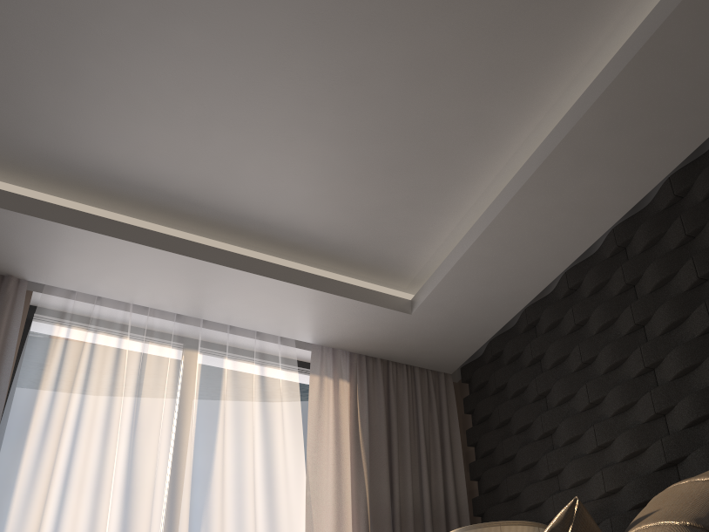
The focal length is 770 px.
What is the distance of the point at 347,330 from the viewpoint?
4.26 meters

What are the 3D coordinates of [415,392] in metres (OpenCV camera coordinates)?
(0.37, 0.76, 4.61)

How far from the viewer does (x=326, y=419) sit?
13.7ft

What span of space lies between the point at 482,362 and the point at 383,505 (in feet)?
3.32

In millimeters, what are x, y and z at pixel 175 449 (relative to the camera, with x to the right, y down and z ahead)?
(-849, 876, 3773)

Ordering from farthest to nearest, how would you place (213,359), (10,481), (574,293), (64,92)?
(213,359), (574,293), (10,481), (64,92)

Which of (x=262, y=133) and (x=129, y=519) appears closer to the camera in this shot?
(x=262, y=133)

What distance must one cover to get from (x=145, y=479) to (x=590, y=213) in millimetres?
2335

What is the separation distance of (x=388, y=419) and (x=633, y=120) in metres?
2.34

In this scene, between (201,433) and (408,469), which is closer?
(201,433)

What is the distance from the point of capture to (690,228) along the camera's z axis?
2.93 meters

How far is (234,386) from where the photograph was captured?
4.10 meters

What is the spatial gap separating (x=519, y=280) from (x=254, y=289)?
133 cm

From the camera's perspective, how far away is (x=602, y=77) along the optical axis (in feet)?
8.94

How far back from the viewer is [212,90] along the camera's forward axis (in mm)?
2971

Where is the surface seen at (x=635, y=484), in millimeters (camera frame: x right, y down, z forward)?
(1121, 874, 2979)

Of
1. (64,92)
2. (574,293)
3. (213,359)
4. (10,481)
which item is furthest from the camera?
(213,359)

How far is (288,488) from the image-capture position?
3950 millimetres

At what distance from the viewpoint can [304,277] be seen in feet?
12.8

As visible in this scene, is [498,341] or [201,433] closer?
[201,433]

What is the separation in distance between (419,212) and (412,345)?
1077mm

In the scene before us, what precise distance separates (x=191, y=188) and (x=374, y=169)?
0.82 meters

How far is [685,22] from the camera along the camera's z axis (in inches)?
95.7
